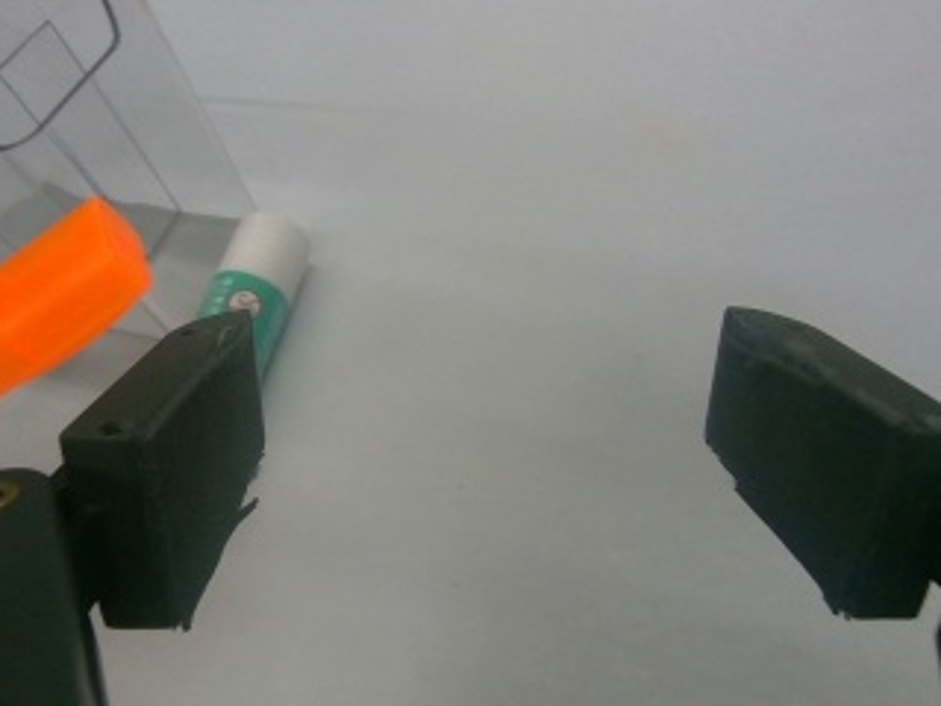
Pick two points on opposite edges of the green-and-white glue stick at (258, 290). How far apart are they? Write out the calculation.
Actual size: about 2.4 cm
Edge pixels: (217, 274), (290, 304)
Apparent size = sqrt((290 - 217)^2 + (304 - 274)^2) = 79 px
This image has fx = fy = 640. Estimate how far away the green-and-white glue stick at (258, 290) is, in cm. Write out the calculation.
Depth = focal length * actual size / apparent size = 640 * 2.4 / 79 = 19.4 cm
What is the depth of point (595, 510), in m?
0.166
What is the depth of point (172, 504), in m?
0.069
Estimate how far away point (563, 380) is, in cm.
18.8
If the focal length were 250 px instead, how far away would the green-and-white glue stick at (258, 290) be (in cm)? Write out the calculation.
Depth = focal length * actual size / apparent size = 250 * 2.4 / 79 = 7.6 cm
